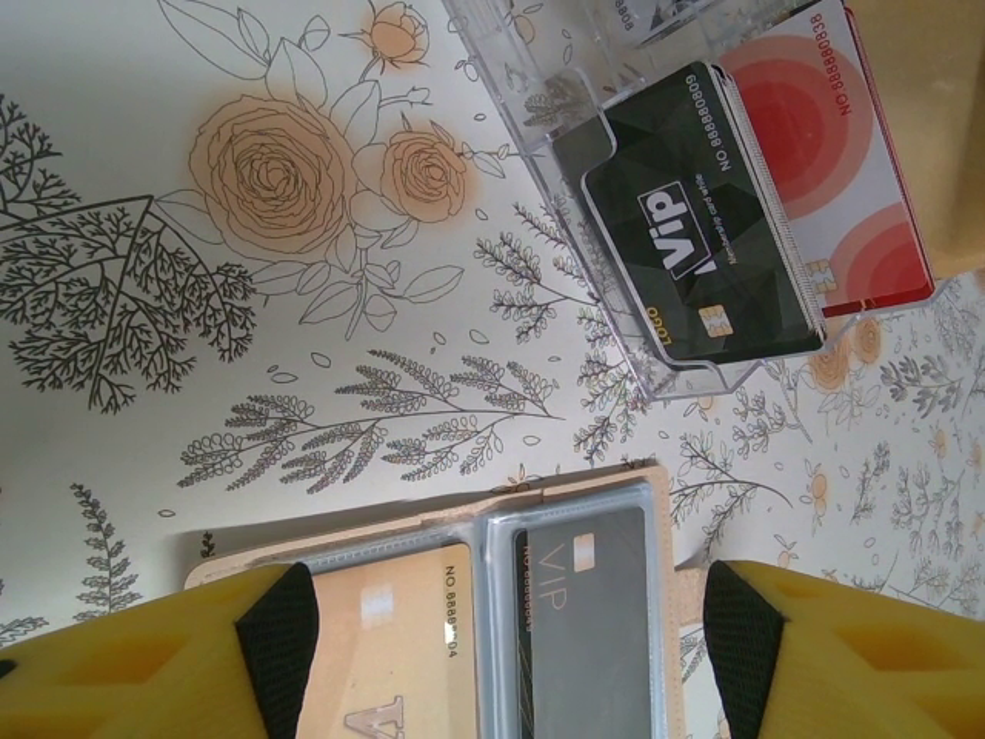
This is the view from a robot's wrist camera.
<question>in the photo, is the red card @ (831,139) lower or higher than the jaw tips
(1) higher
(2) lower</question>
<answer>1</answer>
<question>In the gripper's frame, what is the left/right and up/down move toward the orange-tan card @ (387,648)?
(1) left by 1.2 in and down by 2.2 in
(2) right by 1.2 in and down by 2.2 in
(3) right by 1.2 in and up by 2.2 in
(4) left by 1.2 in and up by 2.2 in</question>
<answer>1</answer>
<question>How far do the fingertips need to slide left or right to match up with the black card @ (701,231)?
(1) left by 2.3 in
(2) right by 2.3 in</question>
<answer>2</answer>
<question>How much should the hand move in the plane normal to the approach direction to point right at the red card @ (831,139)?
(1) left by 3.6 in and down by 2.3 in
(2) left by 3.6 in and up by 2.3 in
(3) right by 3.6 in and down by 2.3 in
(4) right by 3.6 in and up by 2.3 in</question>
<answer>4</answer>
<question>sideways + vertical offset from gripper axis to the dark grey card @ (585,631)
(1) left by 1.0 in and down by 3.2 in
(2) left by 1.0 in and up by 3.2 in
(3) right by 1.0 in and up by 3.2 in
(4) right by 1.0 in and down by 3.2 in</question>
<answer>4</answer>
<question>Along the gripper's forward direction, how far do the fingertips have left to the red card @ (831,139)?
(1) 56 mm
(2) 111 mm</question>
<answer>2</answer>
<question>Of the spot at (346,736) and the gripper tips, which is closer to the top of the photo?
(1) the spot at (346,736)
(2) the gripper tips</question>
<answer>2</answer>
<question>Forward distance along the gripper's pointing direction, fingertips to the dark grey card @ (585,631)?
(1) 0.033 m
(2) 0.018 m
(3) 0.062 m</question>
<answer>3</answer>
